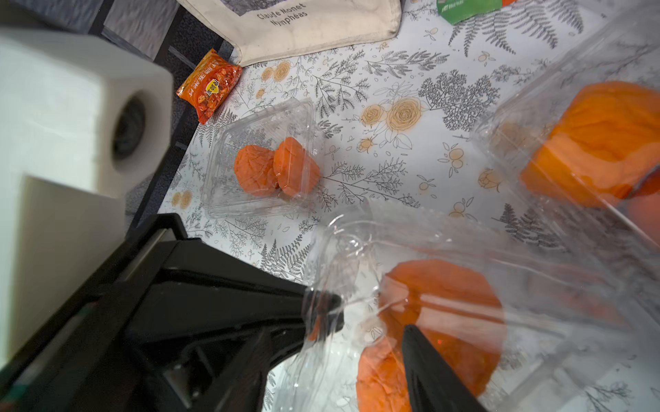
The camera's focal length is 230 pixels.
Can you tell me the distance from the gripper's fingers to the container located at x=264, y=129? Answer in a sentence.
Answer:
The container located at x=264, y=129 sits 0.351 m from the gripper's fingertips.
